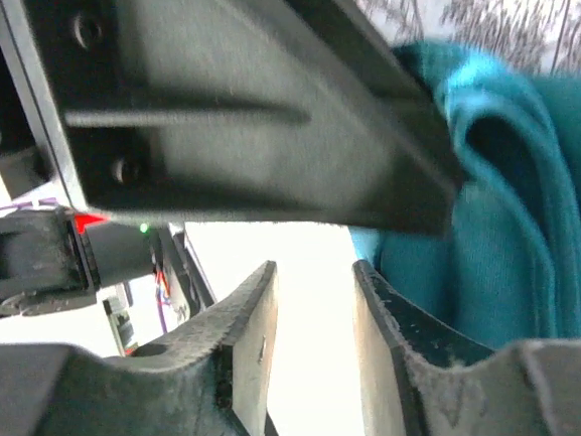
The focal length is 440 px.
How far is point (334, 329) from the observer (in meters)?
0.188

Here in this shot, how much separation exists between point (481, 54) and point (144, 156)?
0.266 ft

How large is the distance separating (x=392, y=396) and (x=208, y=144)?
6.3cm

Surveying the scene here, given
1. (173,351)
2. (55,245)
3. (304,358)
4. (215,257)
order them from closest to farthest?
(173,351) < (304,358) < (215,257) < (55,245)

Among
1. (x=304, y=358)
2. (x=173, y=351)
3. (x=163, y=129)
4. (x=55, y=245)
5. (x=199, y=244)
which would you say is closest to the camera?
(x=173, y=351)

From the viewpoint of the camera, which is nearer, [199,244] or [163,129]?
[163,129]

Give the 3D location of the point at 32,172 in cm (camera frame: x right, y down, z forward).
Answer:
(-5.6, -1.0, 9.8)

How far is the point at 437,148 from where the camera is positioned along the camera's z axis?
97 millimetres

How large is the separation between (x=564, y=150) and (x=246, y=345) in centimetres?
7.8

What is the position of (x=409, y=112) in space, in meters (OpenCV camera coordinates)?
(0.027, -0.024, 0.098)

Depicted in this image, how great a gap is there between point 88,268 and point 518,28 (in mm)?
395

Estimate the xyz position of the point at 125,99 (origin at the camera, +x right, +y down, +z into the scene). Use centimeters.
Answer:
(-3.5, -2.5, 9.3)

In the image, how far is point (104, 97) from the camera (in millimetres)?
94

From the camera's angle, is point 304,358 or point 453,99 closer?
point 453,99

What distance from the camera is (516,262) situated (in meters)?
0.096

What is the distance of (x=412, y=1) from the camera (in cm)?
11.0

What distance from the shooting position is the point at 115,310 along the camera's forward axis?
7.526 ft

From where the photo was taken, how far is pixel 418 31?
111 mm

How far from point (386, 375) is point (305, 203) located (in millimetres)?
39

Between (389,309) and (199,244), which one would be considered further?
(199,244)

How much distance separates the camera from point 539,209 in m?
0.088

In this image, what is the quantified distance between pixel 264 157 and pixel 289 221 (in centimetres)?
1.5

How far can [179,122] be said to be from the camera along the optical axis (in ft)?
0.285
